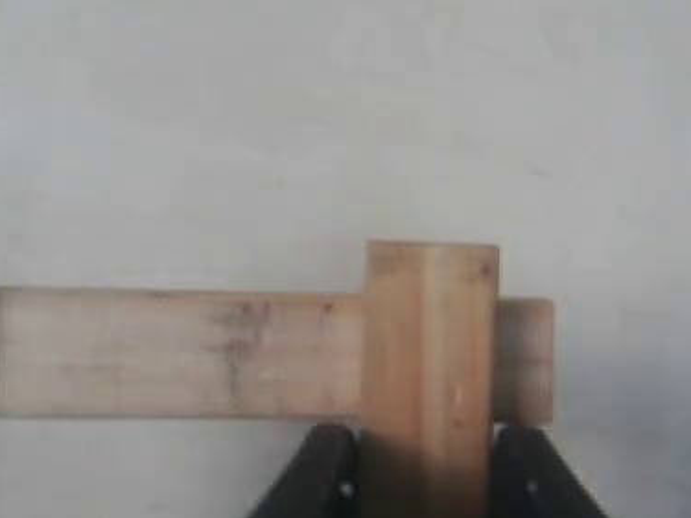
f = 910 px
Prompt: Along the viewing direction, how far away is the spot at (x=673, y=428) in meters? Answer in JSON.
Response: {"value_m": 0.193}

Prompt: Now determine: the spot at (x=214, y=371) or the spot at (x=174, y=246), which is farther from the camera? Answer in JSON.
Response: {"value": "spot at (x=174, y=246)"}

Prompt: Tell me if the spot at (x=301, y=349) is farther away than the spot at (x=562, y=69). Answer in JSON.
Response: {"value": false}

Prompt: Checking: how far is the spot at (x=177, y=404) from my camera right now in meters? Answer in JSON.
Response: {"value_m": 0.111}

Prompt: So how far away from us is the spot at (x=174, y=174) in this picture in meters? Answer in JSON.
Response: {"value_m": 0.205}

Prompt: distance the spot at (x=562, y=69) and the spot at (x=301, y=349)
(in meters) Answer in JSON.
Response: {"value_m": 0.116}

